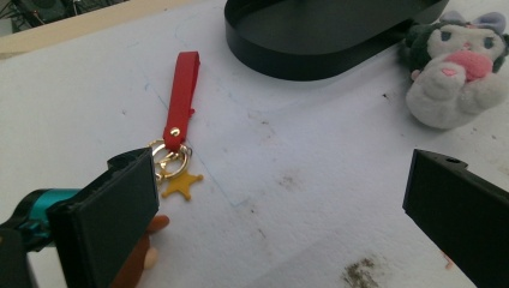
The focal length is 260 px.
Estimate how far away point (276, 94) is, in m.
0.234
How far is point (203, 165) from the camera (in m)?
0.193
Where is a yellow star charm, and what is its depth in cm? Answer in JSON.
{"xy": [179, 184], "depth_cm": 18.3}
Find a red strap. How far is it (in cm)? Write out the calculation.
Location: (180, 111)
Edge pixels: (171, 99), (191, 102)
Size in pixels = √((191 - 171)² + (102 - 99)²) = 20 px
True size ≈ 1.7 cm
Distance = focal length × true size / size in pixels = 260 × 1.7 / 20 = 22.1 cm
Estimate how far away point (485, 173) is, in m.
0.191
